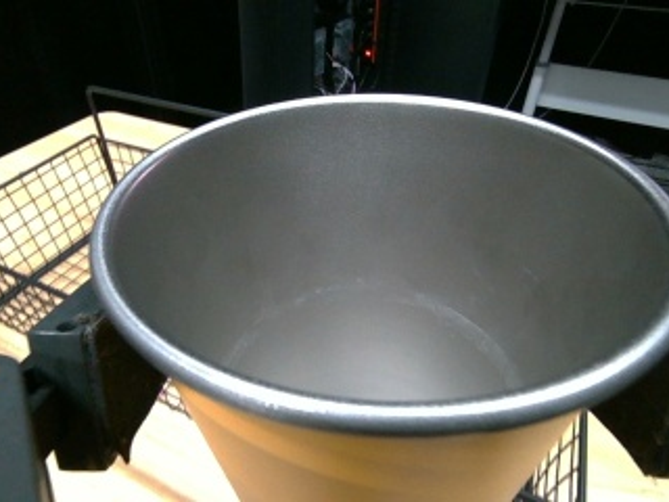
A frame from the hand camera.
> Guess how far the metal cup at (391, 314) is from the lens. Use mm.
126 mm
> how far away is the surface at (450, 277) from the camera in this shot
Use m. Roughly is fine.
0.12 m
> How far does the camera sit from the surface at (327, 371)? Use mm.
118 mm
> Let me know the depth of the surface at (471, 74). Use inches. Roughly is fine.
57 in
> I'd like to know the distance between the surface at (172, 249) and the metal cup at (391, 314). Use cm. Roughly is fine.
6 cm
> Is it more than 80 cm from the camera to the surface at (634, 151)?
yes
